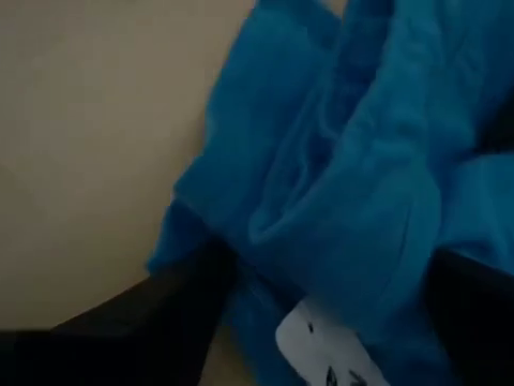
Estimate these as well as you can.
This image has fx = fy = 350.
<question>To aim straight at the white label seen at [317, 343], how far up or down in the gripper frame should the gripper travel in inches?</question>
<answer>0.6 in down.</answer>
